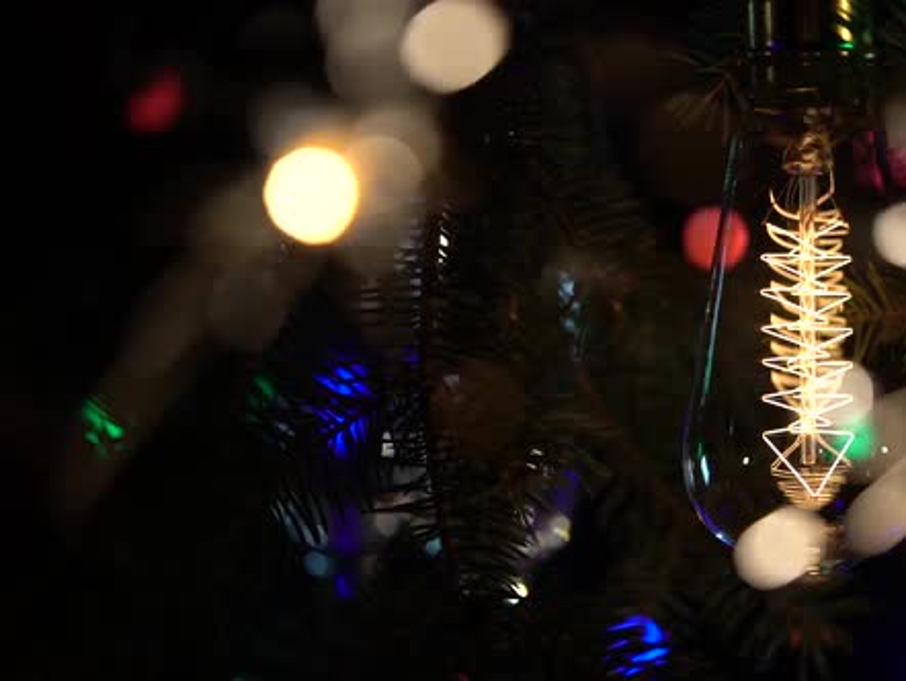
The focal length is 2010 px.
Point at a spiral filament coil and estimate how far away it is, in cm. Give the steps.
Position in the image: (806, 331)
Edges: (806, 138), (810, 507)
Apparent span = sqrt((810 - 806)^2 + (507 - 138)^2) = 369 px
Real span: about 9.1 cm
Distance = focal length * real span / apparent span = 2010 * 9.1 / 369 = 49.6 cm
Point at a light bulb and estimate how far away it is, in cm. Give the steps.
Position in the image: (777, 368)
Edges: (745, 569), (810, 126)
Apparent span = sqrt((810 - 745)^2 + (569 - 126)^2) = 448 px
Real span: about 11.1 cm
Distance = focal length * real span / apparent span = 2010 * 11.1 / 448 = 49.8 cm
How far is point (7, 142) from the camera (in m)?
0.600
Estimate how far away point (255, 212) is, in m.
0.597
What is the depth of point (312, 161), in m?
0.578
